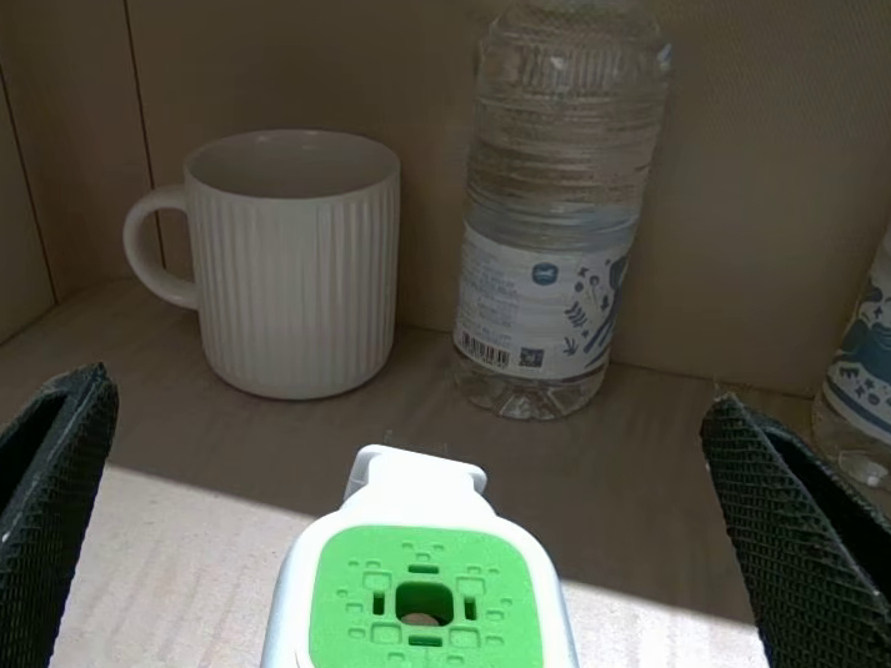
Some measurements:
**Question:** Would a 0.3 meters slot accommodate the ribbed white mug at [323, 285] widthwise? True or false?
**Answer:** true

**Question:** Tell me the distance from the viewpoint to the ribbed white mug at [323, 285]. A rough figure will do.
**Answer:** The camera is 13 inches from the ribbed white mug at [323, 285].

